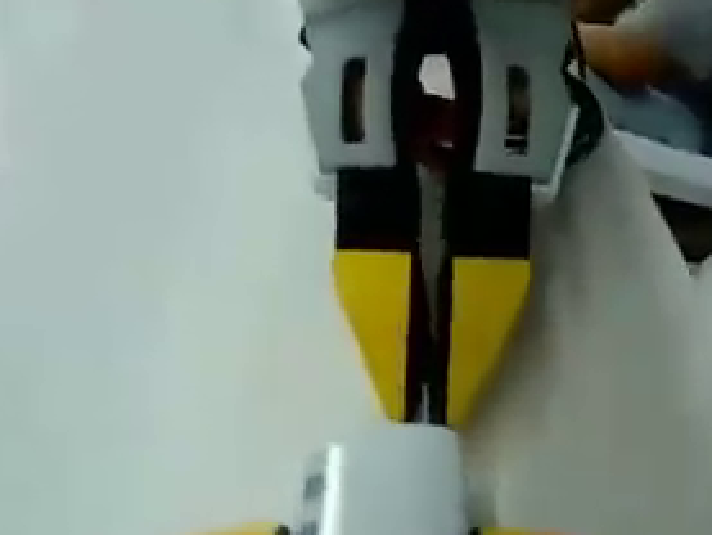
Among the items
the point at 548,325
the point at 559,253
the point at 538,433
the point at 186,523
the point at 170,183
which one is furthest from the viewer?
the point at 170,183

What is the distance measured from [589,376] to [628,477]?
0.124 ft

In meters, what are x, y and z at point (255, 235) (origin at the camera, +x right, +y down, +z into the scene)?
(-0.040, -0.013, 0.212)

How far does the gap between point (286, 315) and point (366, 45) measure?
92 millimetres

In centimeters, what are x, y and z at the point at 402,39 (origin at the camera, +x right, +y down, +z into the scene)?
(1.3, -6.5, 14.5)

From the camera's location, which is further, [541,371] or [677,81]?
[677,81]

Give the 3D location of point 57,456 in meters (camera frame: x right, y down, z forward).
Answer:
(-0.091, 0.057, 0.140)

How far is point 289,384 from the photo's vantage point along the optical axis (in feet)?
0.54

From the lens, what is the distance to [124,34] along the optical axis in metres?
0.38

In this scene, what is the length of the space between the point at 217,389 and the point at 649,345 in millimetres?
150

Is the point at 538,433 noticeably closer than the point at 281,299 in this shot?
Yes

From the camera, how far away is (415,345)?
0.465 ft

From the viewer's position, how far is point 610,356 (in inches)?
6.75

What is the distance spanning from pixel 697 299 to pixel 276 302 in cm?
16.8

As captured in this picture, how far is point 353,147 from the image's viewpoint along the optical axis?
0.14 meters

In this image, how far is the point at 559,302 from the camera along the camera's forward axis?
7.45 inches

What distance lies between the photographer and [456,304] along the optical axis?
0.14m

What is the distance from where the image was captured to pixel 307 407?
0.16 metres

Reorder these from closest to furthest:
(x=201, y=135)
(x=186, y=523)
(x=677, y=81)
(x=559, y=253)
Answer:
(x=186, y=523)
(x=559, y=253)
(x=201, y=135)
(x=677, y=81)

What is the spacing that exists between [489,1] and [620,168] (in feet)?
0.51

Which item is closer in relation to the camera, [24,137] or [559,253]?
[559,253]

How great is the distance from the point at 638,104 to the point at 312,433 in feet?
2.25

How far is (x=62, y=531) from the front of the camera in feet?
0.41
